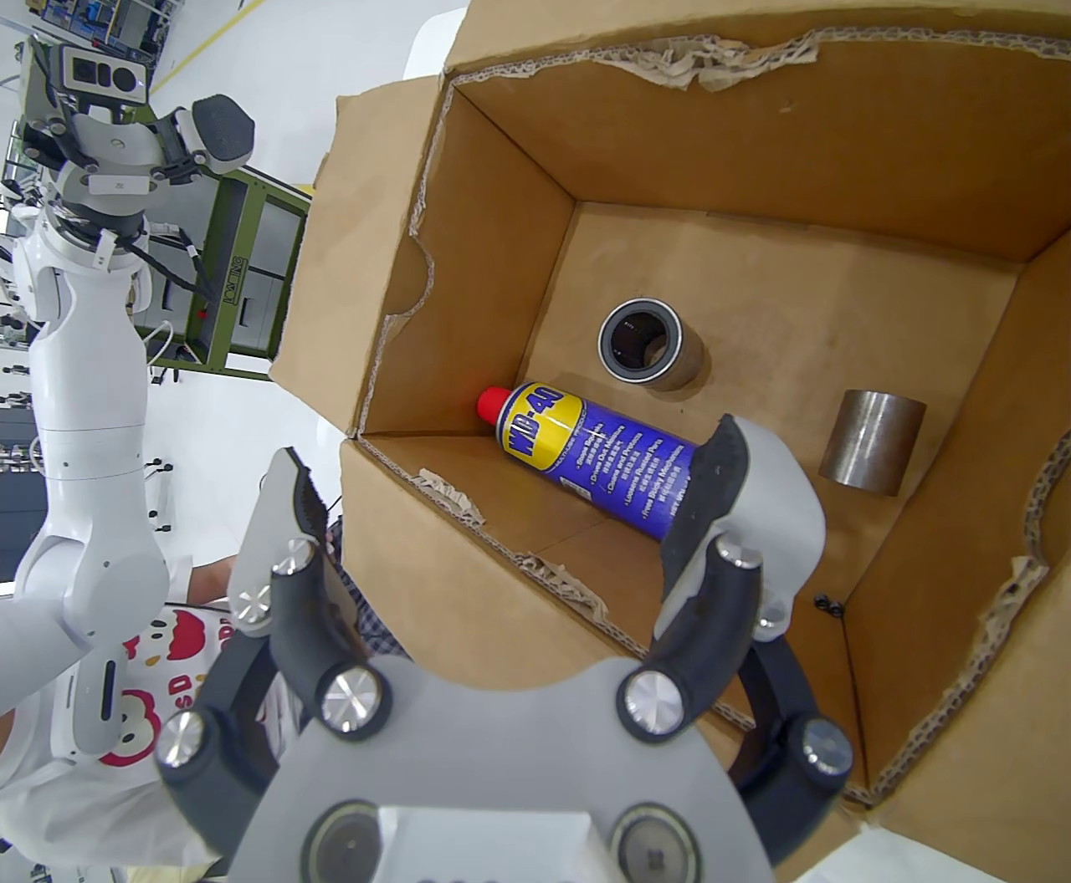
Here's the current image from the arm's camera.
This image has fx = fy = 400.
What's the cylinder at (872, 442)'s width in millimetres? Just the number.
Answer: 38
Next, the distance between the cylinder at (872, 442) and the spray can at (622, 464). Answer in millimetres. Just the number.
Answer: 132
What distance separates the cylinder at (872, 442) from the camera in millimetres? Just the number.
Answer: 197
